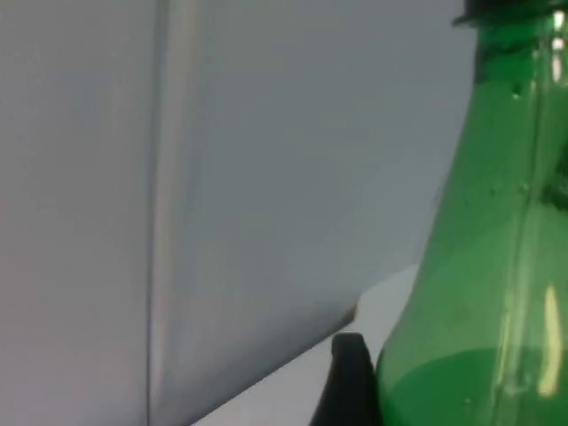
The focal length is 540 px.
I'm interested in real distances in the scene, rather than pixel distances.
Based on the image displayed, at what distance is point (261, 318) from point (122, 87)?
11.58 inches

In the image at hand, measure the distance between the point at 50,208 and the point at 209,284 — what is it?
0.165 meters

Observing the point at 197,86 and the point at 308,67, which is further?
the point at 308,67

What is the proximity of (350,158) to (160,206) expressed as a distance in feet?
0.625

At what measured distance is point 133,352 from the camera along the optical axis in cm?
42.1

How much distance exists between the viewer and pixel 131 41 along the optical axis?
0.921 ft

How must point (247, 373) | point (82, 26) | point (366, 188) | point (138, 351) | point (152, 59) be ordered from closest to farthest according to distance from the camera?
point (82, 26)
point (152, 59)
point (138, 351)
point (366, 188)
point (247, 373)

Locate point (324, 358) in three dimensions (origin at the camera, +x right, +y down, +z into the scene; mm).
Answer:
(39, 143, 576)

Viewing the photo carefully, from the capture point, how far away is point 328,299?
60.5 cm

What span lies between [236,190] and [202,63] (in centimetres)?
10.8

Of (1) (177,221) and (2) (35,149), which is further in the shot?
(1) (177,221)

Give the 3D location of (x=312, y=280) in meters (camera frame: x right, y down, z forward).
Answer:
(0.026, 0.060, 0.557)

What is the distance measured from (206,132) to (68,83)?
97 mm

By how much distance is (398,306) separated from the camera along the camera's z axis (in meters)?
0.664

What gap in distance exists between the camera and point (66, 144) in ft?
0.947

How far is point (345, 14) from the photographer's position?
1.227 feet

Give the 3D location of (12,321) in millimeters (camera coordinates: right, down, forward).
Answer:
(-164, 59, 328)

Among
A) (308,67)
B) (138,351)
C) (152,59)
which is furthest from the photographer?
(138,351)

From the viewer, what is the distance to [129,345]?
1.353 ft

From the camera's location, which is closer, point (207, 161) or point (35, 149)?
point (35, 149)

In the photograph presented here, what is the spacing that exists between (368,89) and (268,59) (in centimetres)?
11.8

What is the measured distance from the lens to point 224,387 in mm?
547

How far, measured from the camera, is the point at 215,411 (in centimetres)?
50.2
